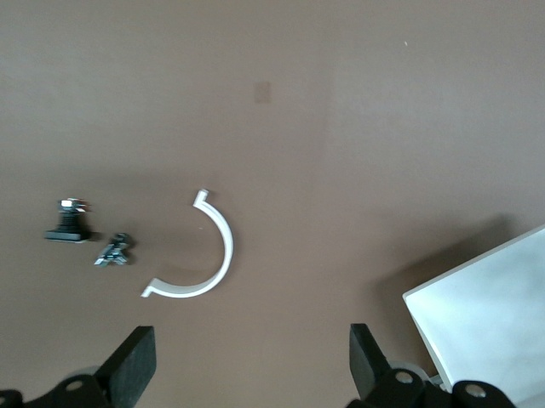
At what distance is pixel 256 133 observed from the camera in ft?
1.600

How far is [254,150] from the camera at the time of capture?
493 mm

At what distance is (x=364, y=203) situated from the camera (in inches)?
20.30

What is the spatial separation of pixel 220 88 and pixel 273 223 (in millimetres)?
215

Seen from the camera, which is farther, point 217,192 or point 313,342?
point 313,342

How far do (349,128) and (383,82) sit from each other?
8.1 centimetres

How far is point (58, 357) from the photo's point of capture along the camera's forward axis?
55.6 cm

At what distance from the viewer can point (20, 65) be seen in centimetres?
45.8

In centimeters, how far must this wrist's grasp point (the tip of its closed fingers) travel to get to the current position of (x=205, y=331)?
43.0

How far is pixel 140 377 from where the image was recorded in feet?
0.440

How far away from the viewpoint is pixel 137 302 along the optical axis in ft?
1.768

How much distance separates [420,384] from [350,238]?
433mm

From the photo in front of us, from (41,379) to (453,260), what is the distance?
28.64 inches

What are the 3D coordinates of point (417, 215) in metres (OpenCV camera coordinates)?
(0.226, 0.012, 0.523)

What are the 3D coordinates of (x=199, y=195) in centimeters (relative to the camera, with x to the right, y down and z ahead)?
(-11.3, -1.9, 49.5)

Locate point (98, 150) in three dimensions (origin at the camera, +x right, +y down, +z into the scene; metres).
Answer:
(-0.262, -0.084, 0.486)

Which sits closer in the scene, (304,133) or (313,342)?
(304,133)

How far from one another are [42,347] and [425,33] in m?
0.780

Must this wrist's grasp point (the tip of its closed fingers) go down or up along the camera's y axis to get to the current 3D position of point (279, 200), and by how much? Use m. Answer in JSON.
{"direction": "up", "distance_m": 0.074}

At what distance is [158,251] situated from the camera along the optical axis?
0.521m

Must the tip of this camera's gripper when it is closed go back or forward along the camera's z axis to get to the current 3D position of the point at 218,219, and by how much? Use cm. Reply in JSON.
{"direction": "forward", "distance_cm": 33.2}

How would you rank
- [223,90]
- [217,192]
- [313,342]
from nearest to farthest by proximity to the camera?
[223,90] → [217,192] → [313,342]

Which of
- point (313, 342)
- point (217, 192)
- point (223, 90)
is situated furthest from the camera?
point (313, 342)

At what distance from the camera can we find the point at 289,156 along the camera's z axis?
19.55 inches

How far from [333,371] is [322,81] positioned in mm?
486

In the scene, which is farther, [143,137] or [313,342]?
[313,342]

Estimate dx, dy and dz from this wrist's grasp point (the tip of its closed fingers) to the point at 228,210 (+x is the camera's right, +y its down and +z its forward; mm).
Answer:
(-61, -58, 347)
